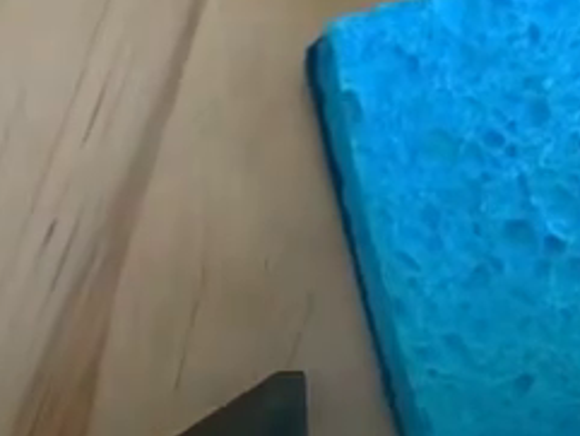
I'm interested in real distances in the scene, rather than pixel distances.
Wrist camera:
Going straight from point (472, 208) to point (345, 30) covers 2.8cm.
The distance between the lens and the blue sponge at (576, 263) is 9.9cm.
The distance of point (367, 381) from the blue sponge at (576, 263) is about 3.4cm.
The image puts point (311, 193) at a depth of 11.2cm.
